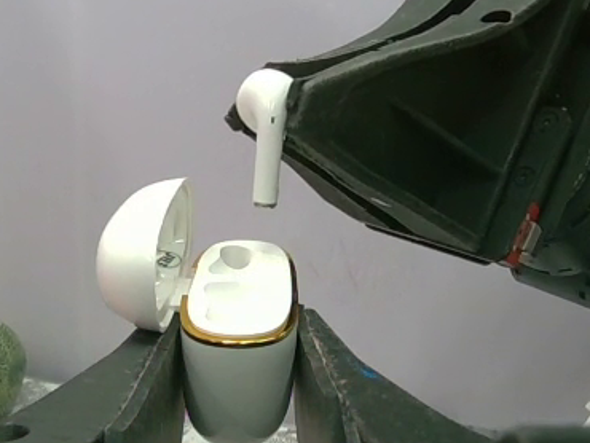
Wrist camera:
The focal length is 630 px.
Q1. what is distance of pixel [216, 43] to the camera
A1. It's about 70.0 cm away.

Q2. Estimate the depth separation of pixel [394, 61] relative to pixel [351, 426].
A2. That's about 8.4 cm.

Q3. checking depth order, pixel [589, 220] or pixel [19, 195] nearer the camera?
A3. Pixel [589, 220] is closer.

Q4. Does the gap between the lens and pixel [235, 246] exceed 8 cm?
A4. yes

